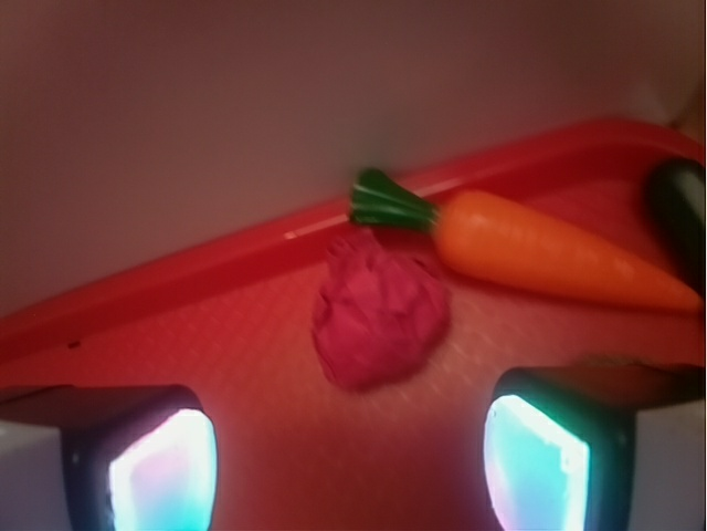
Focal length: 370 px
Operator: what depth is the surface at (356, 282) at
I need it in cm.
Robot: 11.1 centimeters
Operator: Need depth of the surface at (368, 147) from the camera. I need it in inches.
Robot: 5.7 inches
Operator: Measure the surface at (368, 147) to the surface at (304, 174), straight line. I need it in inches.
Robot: 1.1 inches
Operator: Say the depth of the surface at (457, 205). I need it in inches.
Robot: 5.3 inches
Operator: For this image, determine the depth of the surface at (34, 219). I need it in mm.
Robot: 143 millimeters
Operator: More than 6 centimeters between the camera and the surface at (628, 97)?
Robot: Yes
